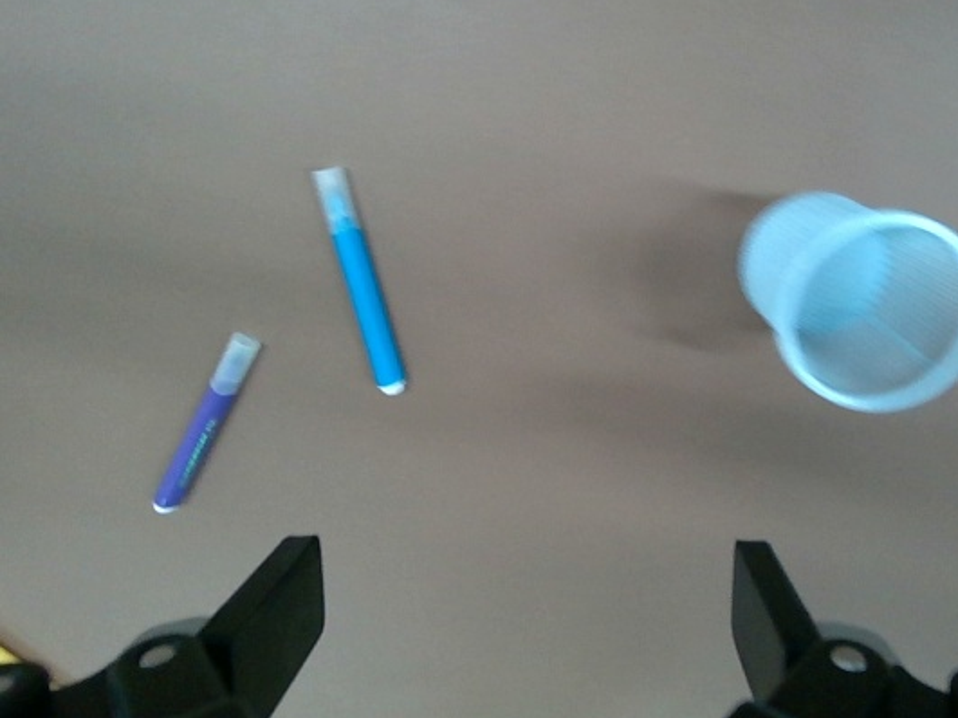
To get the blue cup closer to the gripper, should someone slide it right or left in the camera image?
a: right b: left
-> b: left
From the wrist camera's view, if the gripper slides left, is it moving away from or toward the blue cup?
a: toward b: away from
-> b: away from
